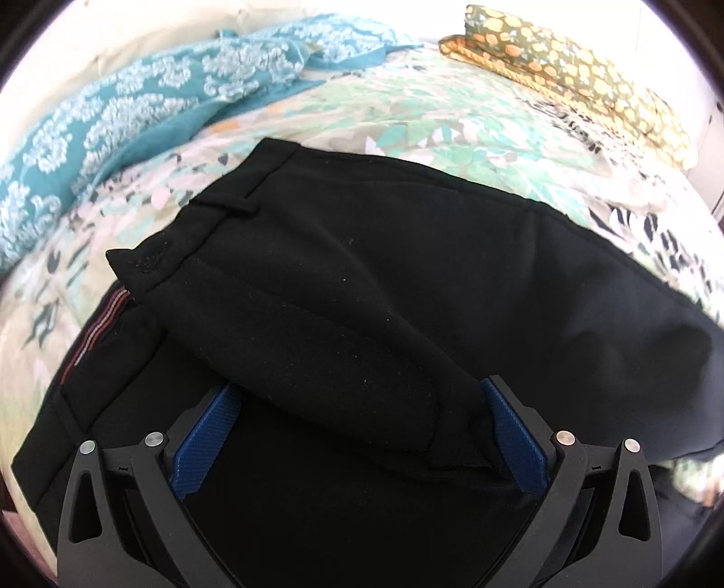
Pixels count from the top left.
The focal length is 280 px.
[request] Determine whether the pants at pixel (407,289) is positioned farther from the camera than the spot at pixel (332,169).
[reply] No.
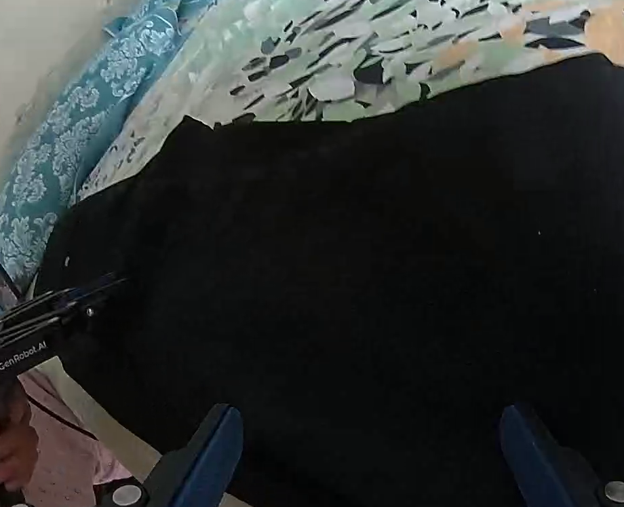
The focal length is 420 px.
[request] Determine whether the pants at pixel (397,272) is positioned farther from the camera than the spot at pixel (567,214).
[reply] Yes.
